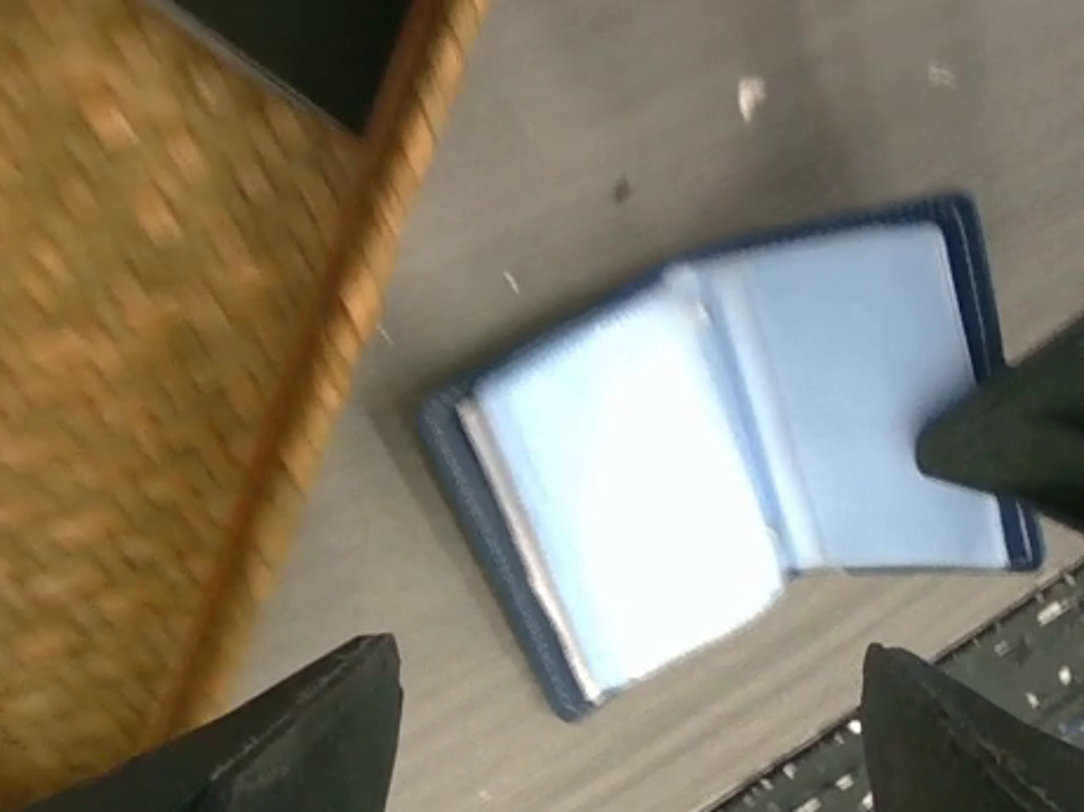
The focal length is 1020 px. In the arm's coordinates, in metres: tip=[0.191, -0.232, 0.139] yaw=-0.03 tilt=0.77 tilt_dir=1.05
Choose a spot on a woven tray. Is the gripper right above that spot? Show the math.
Woven tray: pixel (17, 238)
Spot straight below the gripper: (427, 507)
Gap right in the picture ~ -0.083 m
Gap up in the picture ~ 0.064 m
Picture right, in the arm's axes = (cos(yaw), sin(yaw)) = (cos(-0.03), sin(-0.03)) = (1.000, -0.030)
Picture up, in the arm's axes = (-sin(yaw), cos(yaw)) = (0.030, 1.000)
Move = gap right * picture right + gap up * picture up = -0.083 * (1.000, -0.030) + 0.064 * (0.030, 1.000) = (-0.081, 0.066) m
Goal = tip + move = (0.191, -0.232) + (-0.081, 0.066) = (0.110, -0.166) m
Length of the move = sqrt((-0.081)**2 + 0.066**2) = 0.104 m
Lined up (within 0.02 m)? 0.104 >= 0.02, so no
